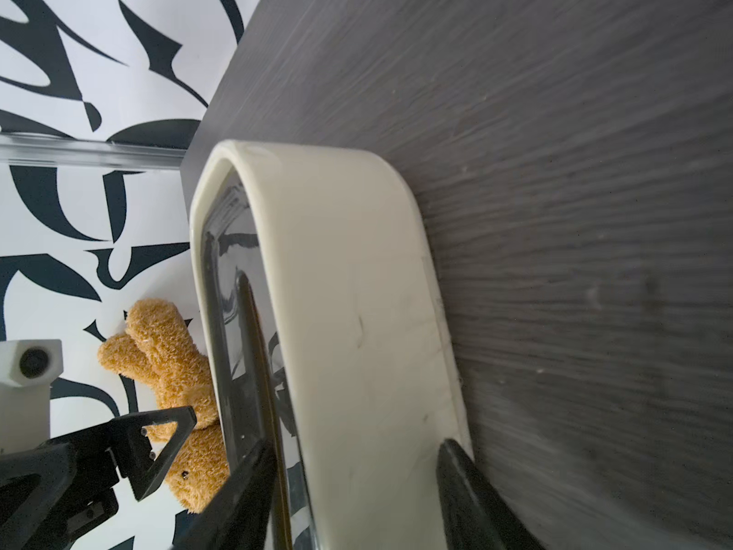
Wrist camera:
| deeper of the spot at pixel x=53, y=216 and the spot at pixel x=585, y=145 | spot at pixel x=53, y=216 |
| the spot at pixel x=673, y=267 camera distance (m) | 0.072 |
| the spot at pixel x=404, y=527 range from camera (m) | 0.087 |
| Distance (the spot at pixel x=468, y=226, the spot at pixel x=404, y=527) (m) | 0.091 |
| the spot at pixel x=468, y=226 distance from viewpoint (m) | 0.113 |
| the spot at pixel x=468, y=368 vs the spot at pixel x=681, y=123 nearer | spot at pixel x=681, y=123 |
